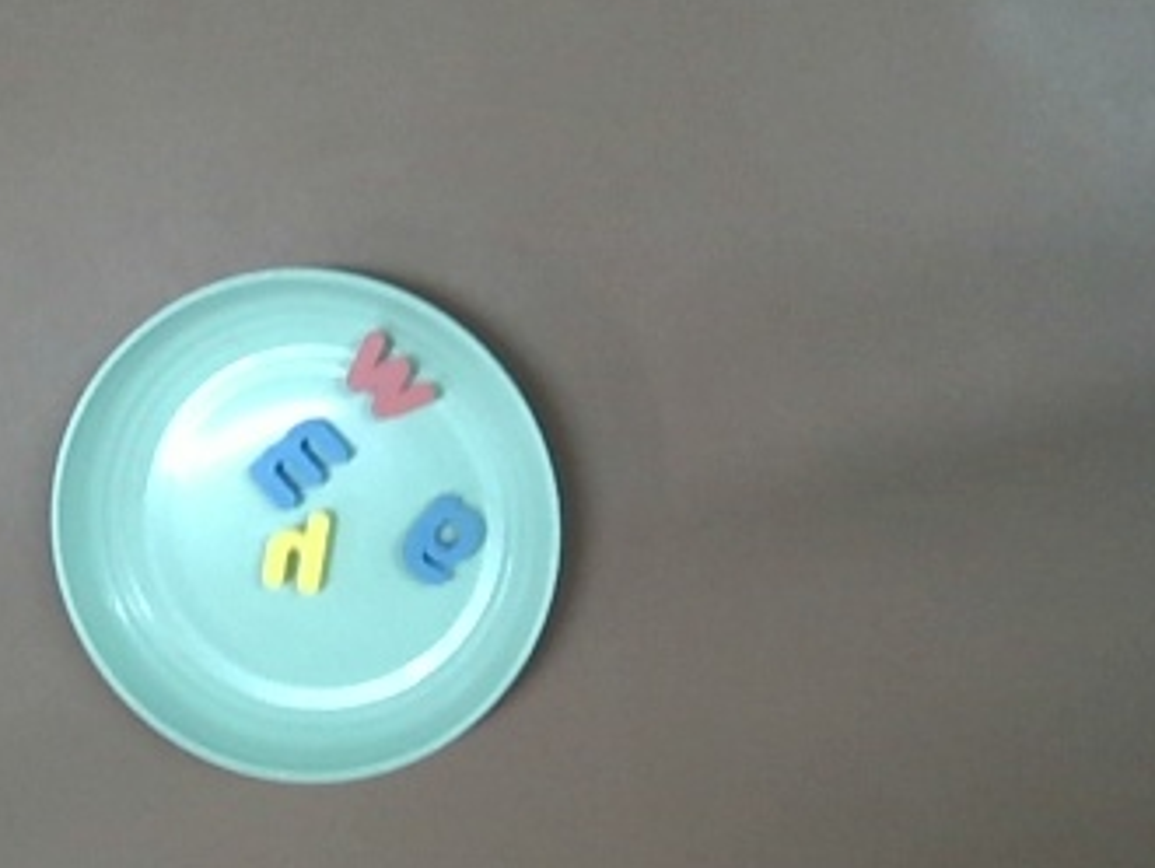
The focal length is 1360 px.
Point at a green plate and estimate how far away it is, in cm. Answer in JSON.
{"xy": [285, 656], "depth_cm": 55.2}
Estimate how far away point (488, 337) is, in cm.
53.5
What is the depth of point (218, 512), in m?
0.551
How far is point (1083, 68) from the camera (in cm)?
49.8
